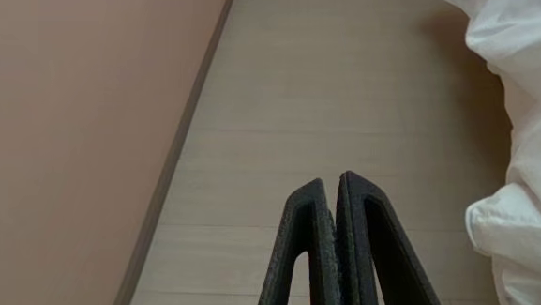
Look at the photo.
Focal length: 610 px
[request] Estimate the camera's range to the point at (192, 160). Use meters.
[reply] About 1.457 meters.
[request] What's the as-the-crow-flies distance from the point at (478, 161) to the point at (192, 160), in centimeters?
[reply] About 66.7 centimeters.
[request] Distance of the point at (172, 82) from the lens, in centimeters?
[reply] About 143.2 centimeters.
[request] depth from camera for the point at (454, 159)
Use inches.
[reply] About 56.7 inches.
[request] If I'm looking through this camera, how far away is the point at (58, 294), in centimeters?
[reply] About 77.5 centimeters.
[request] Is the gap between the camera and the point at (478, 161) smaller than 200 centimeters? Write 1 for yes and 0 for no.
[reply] 1
